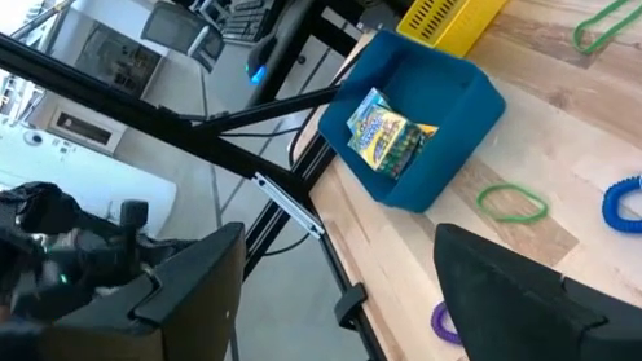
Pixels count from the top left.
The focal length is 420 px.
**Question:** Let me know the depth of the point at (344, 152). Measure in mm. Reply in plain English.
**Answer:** The depth of the point at (344, 152) is 604 mm.

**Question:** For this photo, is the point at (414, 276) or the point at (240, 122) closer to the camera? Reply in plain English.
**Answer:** Of the point at (414, 276) and the point at (240, 122), the shallower in depth is the point at (414, 276).

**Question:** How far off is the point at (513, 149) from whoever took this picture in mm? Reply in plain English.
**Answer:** The estimated depth of the point at (513, 149) from the camera is 451 mm.

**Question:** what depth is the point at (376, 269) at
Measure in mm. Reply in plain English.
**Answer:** The point at (376, 269) appears at a camera distance of 547 mm.

